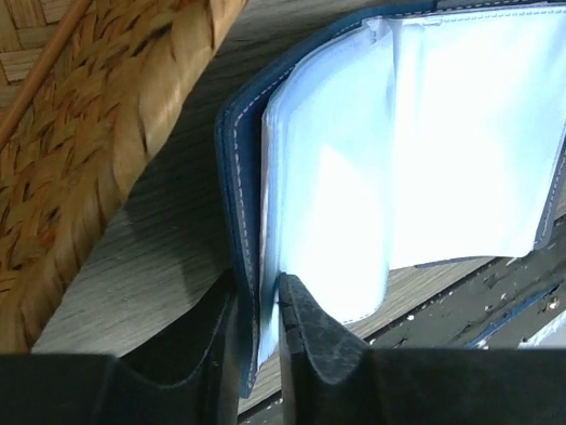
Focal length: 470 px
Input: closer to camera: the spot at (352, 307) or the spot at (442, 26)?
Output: spot at (442, 26)
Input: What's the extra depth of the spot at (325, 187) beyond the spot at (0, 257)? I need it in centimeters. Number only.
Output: 6.7
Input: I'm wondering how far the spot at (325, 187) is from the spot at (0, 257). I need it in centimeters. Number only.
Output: 9.0
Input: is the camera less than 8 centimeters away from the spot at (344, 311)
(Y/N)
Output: N
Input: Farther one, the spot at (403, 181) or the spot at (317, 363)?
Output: spot at (403, 181)
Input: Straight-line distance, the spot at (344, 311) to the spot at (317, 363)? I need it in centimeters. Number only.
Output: 9.7
